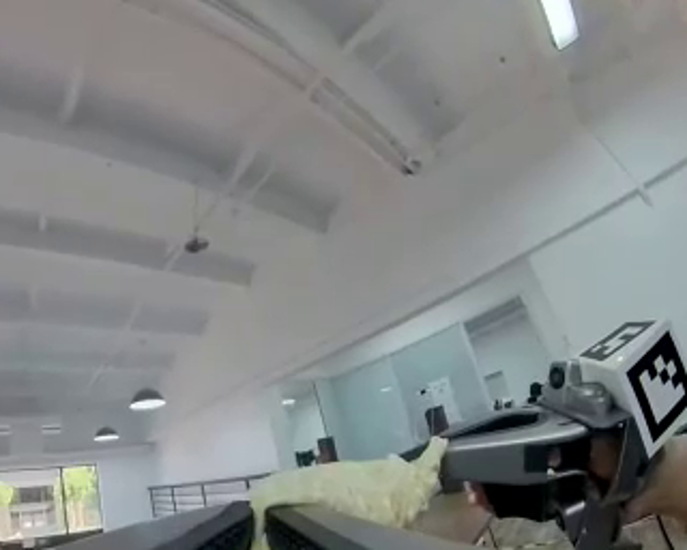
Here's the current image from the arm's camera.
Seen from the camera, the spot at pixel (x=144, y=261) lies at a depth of 354.3 cm.
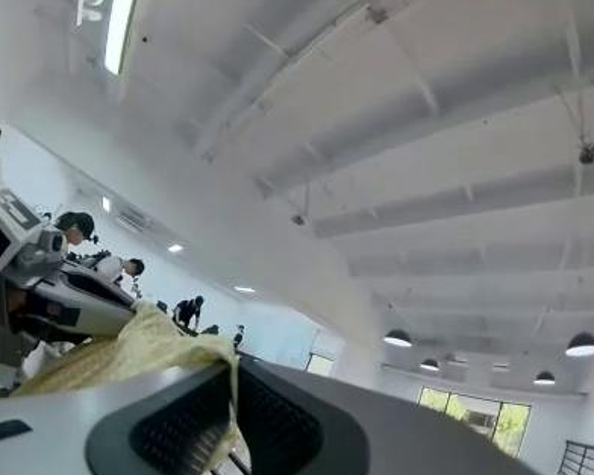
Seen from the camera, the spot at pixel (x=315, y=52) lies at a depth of 195.4 cm.
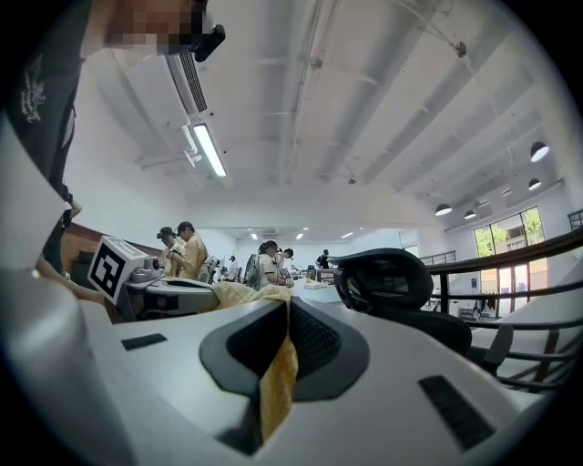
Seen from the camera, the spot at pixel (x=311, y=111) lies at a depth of 207.6 cm.
